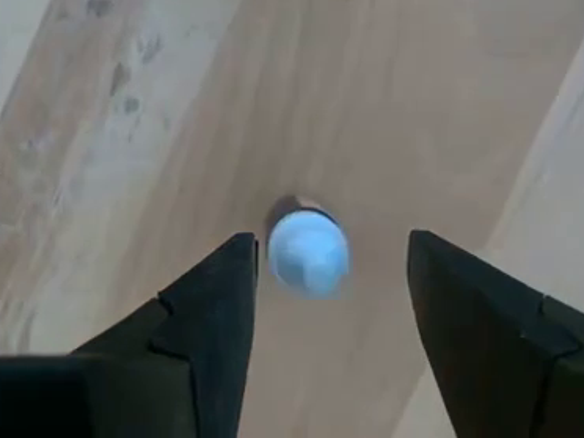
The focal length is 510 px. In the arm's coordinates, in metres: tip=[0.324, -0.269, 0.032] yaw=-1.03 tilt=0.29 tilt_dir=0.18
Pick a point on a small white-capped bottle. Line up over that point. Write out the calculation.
Small white-capped bottle: pixel (310, 251)
Going straight down, the gripper lands at: (324, 243)
Gap right in the image ≈ -0.004 m
Gap up in the image ≈ -0.002 m
Image right, in the arm's axes = (cos(yaw), sin(yaw)) = (cos(-1.03), sin(-1.03)) = (0.515, -0.857)
Image up, in the arm's axes = (-sin(yaw), cos(yaw)) = (0.857, 0.515)
Move = gap right × image right + gap up × image up = -0.004 × (0.515, -0.857) + (-0.002) × (0.857, 0.515) = (-0.004, 0.002) m
New position = tip + move = (0.324, -0.269) + (-0.004, 0.002) = (0.320, -0.267) m
Length of the move = √((-0.004)² + 0.002²) = 0.004 m
Lined up before the move (within 0.02 m)? 0.004 < 0.02, so yes
